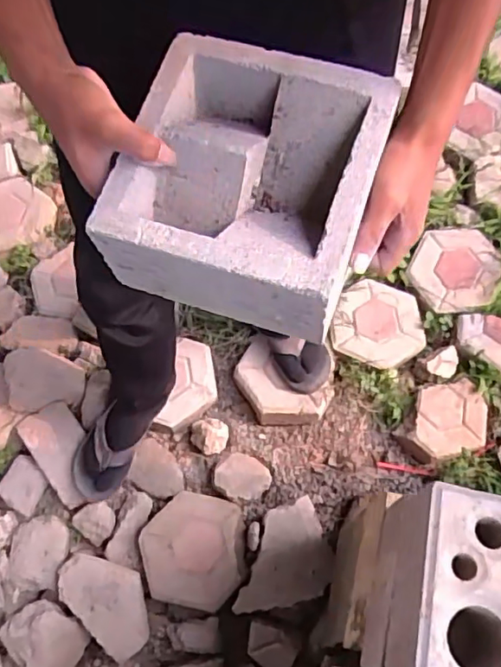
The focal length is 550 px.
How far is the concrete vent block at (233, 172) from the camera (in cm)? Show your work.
Opposite edges: (275, 51), (199, 309)
Real span ≈ 23.1 cm
Apparent span = √((275 − 199)² + (309 − 51)²) = 269 px
Distance from the camera = focal length × real span ÷ apparent span = 550 × 23.1 ÷ 269 = 47.2 cm
